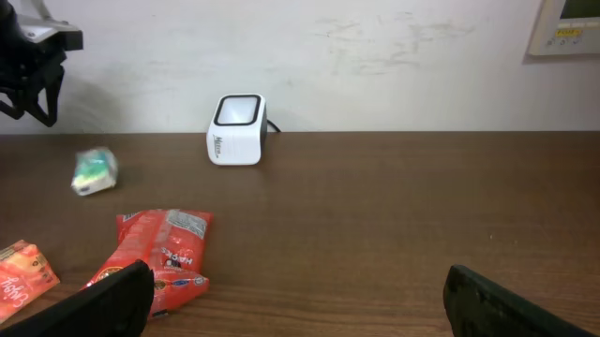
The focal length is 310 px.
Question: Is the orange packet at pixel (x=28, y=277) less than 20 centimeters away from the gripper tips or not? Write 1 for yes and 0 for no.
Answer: 0

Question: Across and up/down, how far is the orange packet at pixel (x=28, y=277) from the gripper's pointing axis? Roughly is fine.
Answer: left by 25 centimeters and down by 14 centimeters

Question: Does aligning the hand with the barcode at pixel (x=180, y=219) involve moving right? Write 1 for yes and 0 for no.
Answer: 0

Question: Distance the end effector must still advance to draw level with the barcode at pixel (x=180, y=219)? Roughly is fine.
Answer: 21 centimeters

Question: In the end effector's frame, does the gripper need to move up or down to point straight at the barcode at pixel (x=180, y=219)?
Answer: down

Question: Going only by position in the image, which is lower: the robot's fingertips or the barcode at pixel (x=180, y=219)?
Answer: the robot's fingertips

